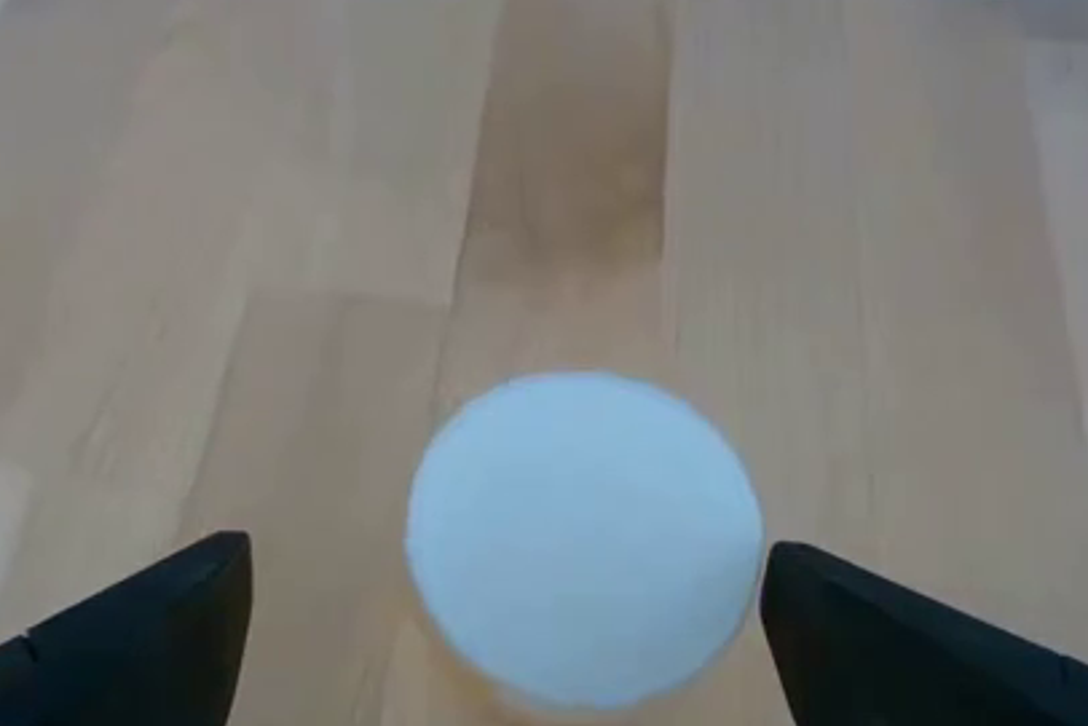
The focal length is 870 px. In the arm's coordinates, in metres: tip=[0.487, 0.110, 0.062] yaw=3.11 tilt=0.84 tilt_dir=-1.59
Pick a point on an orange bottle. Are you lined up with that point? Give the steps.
Orange bottle: pixel (585, 545)
Where the gripper would land, going straight down: (511, 579)
Offset right in the picture ≈ 0.010 m
Offset up in the picture ≈ 0.004 m
Picture right, in the arm's axes = (cos(yaw), sin(yaw)) = (cos(3.11), sin(3.11)) = (-1.000, 0.032)
Picture up, in the arm's axes = (-sin(yaw), cos(yaw)) = (-0.032, -1.000)
Move = offset right × picture right + offset up × picture up = 0.010 × (-1.000, 0.032) + 0.004 × (-0.032, -1.000) = (-0.010, -0.004) m
New position = tip + move = (0.487, 0.110) + (-0.010, -0.004) = (0.477, 0.106) m
Distance to move = √((-0.010)² + (-0.004)²) = 0.011 m
Lined up (within 0.02 m)? 0.011 < 0.02, so yes
